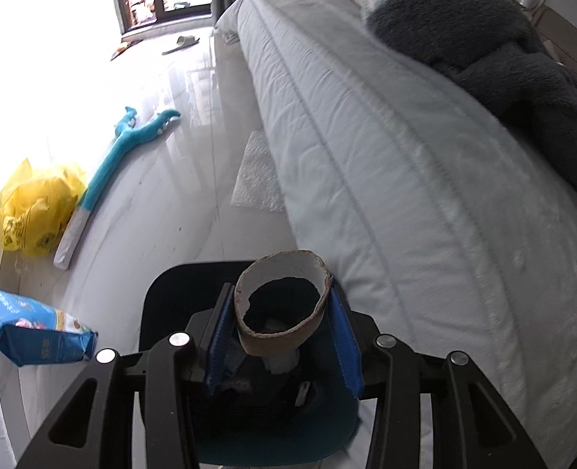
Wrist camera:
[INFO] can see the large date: no
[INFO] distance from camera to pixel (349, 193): 220 millimeters
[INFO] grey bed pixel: (410, 182)
